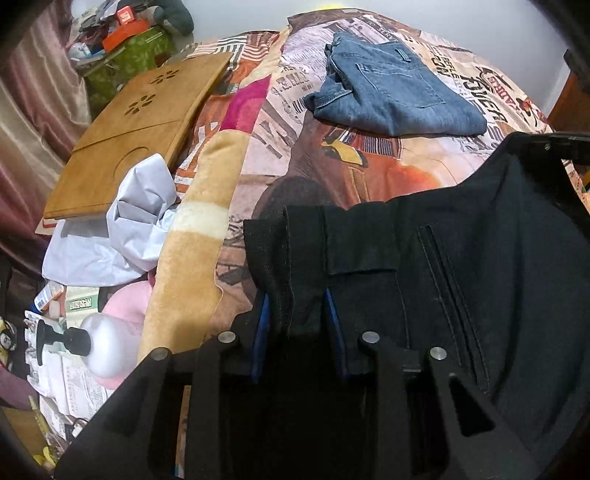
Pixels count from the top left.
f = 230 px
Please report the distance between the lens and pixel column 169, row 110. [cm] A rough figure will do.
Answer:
30 cm
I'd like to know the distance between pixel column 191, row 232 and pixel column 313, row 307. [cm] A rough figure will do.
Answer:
8 cm
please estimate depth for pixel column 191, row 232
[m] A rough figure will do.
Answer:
0.12 m
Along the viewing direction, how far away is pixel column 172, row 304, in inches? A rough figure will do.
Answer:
4 in
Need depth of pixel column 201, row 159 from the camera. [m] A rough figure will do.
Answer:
0.14 m
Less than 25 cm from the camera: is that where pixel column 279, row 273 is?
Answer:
yes
